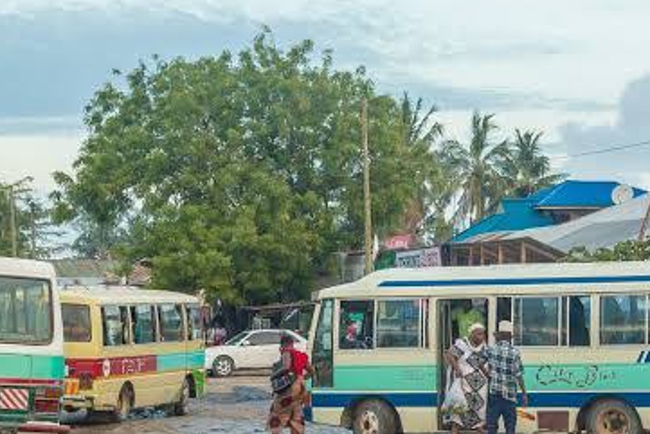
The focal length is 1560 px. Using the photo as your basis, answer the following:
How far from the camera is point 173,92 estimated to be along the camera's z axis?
5104 cm

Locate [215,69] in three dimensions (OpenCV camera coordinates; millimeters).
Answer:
(-3654, -4906, 51917)

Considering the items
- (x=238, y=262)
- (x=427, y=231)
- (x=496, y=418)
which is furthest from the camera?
(x=427, y=231)

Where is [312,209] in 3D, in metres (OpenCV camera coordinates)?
(-0.41, -0.23, 50.49)

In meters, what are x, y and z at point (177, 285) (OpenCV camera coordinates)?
(-4.71, 2.18, 49.60)

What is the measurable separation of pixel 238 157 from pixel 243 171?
0.83 metres

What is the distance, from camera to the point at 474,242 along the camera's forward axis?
50615 millimetres

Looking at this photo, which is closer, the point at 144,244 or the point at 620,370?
the point at 620,370

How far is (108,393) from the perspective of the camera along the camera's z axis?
90.7ft

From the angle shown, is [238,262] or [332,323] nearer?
[332,323]

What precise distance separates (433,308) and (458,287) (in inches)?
17.6

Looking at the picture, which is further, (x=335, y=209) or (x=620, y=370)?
(x=335, y=209)

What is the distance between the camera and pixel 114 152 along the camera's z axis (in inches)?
2057

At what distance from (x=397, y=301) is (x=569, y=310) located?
232 centimetres

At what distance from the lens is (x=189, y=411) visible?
3102cm

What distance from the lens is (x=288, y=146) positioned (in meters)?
51.3

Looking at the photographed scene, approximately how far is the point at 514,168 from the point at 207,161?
3212 centimetres

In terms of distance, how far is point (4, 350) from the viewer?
51.3ft

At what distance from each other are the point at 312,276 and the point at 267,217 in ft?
9.40

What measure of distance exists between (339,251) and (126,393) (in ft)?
78.7

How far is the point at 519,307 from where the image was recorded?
20.7 metres

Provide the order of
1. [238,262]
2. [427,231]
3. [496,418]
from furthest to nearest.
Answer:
1. [427,231]
2. [238,262]
3. [496,418]

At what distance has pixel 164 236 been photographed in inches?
1940
